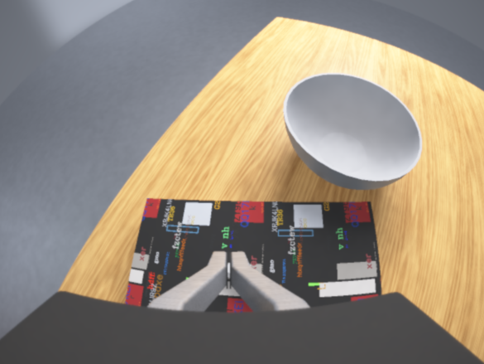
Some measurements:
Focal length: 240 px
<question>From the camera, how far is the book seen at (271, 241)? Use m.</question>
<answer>0.21 meters.</answer>
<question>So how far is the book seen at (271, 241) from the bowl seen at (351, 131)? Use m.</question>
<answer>0.20 meters.</answer>
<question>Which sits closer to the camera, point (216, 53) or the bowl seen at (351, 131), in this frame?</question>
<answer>The bowl seen at (351, 131).</answer>
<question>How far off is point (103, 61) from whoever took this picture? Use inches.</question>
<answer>79 inches.</answer>
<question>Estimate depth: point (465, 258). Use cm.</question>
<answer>20 centimeters.</answer>
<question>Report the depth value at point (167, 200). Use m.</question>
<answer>0.24 meters.</answer>
